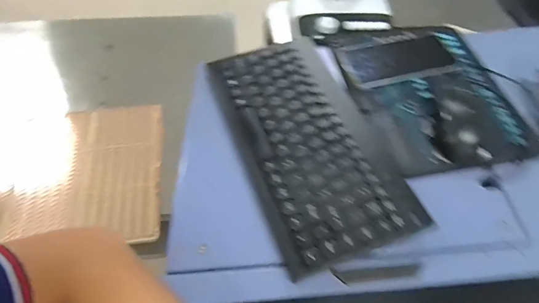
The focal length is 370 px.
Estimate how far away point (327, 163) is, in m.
0.400
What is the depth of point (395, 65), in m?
0.499
